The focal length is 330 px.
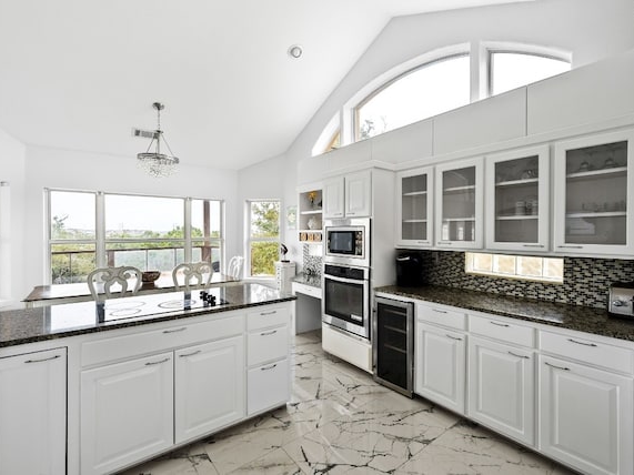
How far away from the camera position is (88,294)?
3.60 metres

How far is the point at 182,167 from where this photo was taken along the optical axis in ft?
19.0

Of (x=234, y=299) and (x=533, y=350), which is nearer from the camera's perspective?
(x=533, y=350)

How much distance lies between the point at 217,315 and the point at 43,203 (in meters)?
4.04

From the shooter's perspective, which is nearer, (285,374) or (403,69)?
(285,374)

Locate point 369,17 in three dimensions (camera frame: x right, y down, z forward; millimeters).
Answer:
(594, -2479, 3678)

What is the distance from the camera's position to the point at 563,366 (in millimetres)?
1920

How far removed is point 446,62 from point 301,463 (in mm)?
3987

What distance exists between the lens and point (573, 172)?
7.03 feet

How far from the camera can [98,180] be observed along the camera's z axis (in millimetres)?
5090

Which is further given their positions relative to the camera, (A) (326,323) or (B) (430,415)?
(A) (326,323)

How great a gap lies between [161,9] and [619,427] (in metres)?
4.40

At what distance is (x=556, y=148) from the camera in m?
2.19

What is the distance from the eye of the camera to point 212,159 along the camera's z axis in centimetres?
574

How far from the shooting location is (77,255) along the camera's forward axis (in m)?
5.00

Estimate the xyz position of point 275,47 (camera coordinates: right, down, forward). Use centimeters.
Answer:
(-44, -208, 362)

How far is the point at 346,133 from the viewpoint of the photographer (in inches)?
182

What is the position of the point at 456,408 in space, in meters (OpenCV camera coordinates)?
(1.09, 1.33, 2.51)

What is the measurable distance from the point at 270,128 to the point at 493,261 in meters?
3.65

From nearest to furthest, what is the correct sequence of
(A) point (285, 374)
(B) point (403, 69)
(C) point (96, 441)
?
(C) point (96, 441) → (A) point (285, 374) → (B) point (403, 69)

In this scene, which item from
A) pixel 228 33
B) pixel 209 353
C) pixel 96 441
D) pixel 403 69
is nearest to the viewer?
pixel 96 441

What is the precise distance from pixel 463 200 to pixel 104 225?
5.11 m

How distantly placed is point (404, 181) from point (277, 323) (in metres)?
1.88
